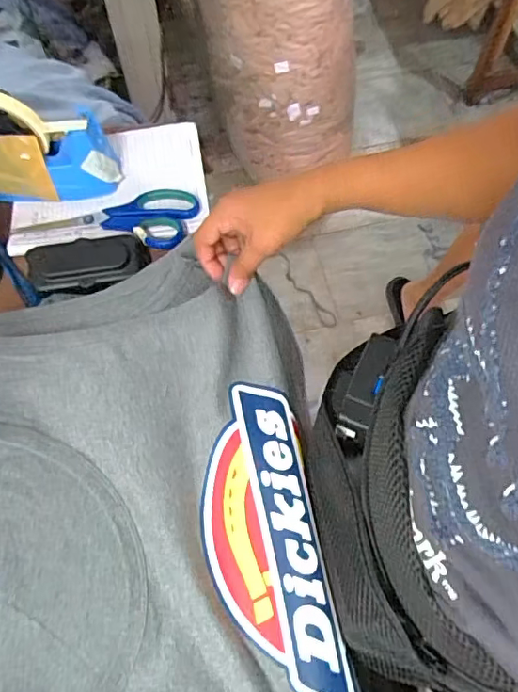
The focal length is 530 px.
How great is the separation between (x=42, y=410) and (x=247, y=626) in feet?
0.745

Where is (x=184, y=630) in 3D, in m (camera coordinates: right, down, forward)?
(-0.052, 0.200, 0.363)

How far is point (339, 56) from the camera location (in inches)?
51.34

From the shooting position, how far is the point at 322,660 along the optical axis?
1.118 ft

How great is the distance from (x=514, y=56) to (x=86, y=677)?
6.501 feet

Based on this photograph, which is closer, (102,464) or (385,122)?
(102,464)

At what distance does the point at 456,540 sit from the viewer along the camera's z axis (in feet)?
0.865

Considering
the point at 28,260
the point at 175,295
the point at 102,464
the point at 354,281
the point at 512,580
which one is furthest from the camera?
the point at 354,281

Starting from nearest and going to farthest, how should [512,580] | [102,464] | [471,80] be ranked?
1. [512,580]
2. [102,464]
3. [471,80]

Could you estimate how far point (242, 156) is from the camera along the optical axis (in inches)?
63.96

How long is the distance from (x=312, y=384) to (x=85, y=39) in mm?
1341

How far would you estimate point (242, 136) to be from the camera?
59.49 inches

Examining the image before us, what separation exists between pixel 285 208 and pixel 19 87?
540mm

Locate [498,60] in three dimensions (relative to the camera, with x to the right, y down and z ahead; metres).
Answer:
(0.757, -0.894, 1.677)

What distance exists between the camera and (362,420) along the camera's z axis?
36.4 centimetres

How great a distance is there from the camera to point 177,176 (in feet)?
1.924

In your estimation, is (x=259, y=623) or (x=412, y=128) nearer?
(x=259, y=623)

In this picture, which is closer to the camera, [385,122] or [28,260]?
[28,260]

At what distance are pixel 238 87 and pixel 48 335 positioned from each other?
1120 mm

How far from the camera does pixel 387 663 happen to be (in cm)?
34.7

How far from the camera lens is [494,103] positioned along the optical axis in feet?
5.871

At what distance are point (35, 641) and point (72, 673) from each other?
34 millimetres

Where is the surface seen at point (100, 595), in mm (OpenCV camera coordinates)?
(-113, 178, 371)
